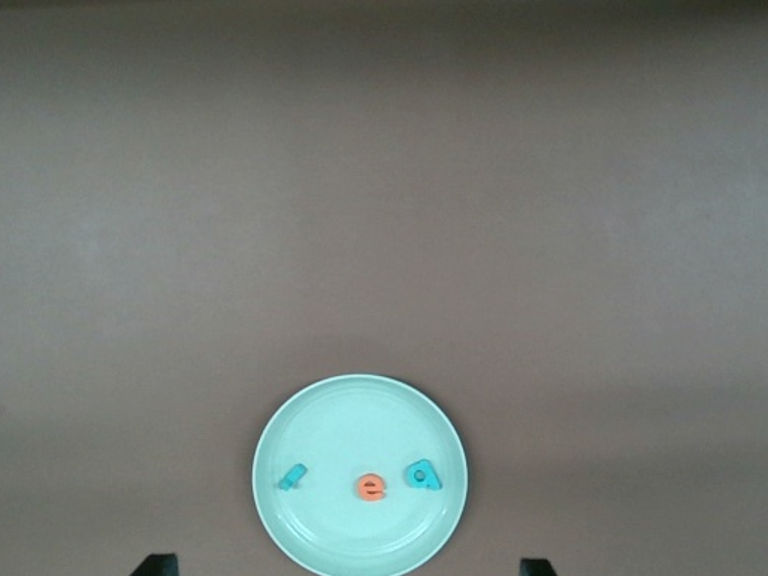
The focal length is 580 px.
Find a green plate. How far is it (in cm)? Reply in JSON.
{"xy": [360, 545], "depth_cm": 55.8}
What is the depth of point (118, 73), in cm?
52.1
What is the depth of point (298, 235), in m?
0.534
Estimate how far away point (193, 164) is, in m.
0.529
